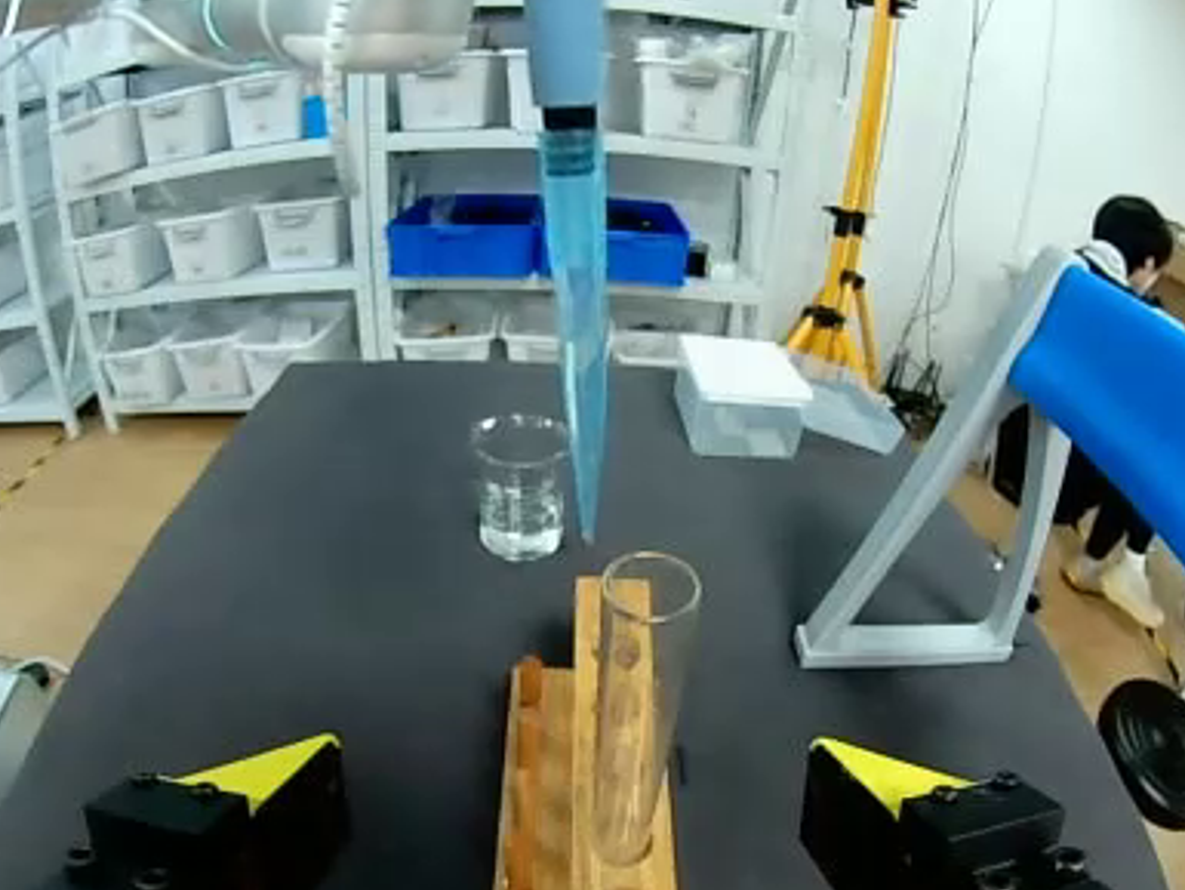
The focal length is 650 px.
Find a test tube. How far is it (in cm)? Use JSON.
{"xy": [650, 592], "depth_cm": 13.5}
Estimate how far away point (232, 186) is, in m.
1.909
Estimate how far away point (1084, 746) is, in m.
0.312
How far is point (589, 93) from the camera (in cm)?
7.2
